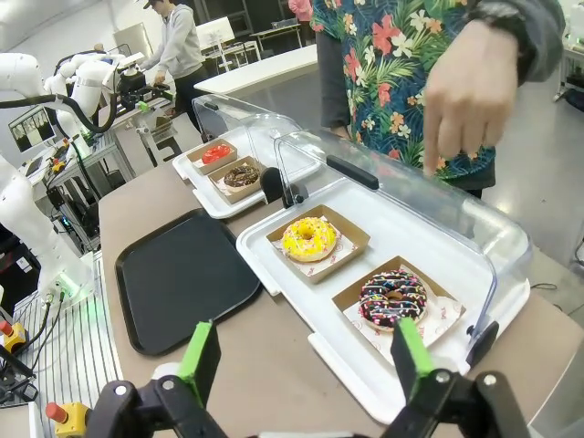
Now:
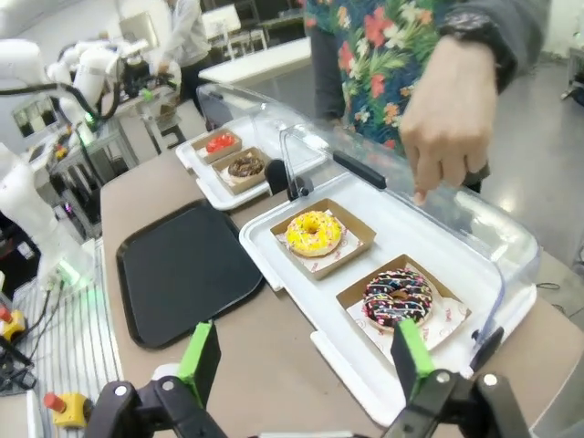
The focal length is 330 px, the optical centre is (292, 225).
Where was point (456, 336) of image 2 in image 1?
[452, 333]
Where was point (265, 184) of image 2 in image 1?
[261, 193]
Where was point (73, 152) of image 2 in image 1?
[70, 166]
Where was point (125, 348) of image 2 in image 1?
[126, 356]
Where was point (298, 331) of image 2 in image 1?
[296, 334]
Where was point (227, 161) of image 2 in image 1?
[223, 171]
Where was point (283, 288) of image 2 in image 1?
[280, 293]
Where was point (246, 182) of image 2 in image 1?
[242, 192]
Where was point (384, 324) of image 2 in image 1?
[380, 324]
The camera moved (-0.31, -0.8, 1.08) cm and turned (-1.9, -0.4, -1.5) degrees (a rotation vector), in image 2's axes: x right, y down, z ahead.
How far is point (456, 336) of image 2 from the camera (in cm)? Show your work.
In image 1: (452, 333)
Lens distortion: too large to triangulate
Estimated depth: about 38.4 cm
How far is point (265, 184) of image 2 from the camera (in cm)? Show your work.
In image 1: (261, 193)
Lens distortion: small
Corrected for the turn = (261, 193) rotated by (1.9, 0.4, 1.5) degrees = (264, 181)
Disparity in y = 181 - 184 = -3 px, too small to triangulate
Estimated depth: about 71.4 cm
